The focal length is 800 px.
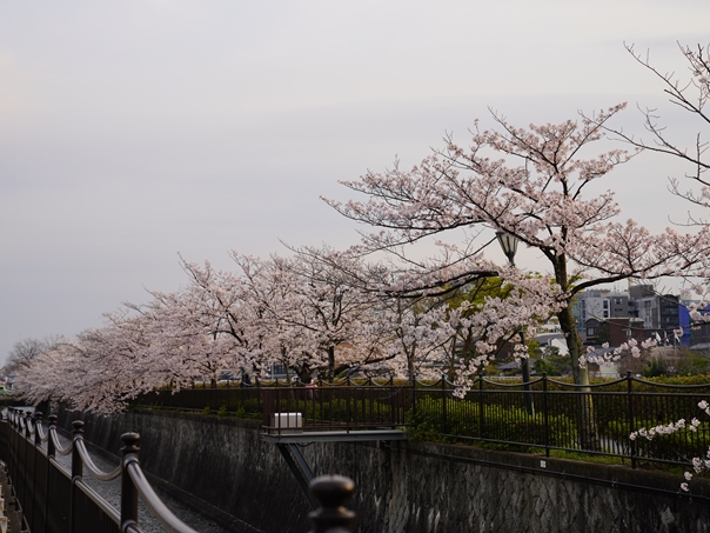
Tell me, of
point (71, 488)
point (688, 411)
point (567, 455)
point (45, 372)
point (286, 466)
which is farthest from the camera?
point (45, 372)

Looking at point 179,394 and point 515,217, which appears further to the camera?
point 179,394

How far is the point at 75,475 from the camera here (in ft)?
23.8

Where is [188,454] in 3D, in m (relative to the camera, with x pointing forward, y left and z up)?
(32.01, 6.66, -7.54)

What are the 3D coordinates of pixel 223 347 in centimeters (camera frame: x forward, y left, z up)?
(3417, 561, -347)

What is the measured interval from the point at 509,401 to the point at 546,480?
224 cm

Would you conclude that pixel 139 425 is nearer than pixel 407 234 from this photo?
No

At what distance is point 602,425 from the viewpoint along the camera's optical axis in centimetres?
1205

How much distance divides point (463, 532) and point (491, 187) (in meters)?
6.86

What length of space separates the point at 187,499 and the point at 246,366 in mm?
6289

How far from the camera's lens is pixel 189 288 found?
37384mm

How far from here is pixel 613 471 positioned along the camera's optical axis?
35.8 ft

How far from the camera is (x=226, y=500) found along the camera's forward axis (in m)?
25.9

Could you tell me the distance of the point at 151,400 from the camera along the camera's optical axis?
42.7 meters

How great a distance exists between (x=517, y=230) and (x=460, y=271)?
5.45 ft

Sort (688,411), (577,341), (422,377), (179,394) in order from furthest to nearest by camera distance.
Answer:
(179,394) > (422,377) > (577,341) > (688,411)

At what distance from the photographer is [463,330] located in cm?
1779

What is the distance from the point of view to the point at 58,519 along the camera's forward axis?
8186 mm

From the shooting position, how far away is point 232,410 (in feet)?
94.6

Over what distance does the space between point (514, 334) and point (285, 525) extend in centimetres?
805

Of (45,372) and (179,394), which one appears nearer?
(179,394)

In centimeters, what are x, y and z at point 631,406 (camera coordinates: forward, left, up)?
(1126, -390, -197)

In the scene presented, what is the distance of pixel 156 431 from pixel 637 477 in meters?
31.1
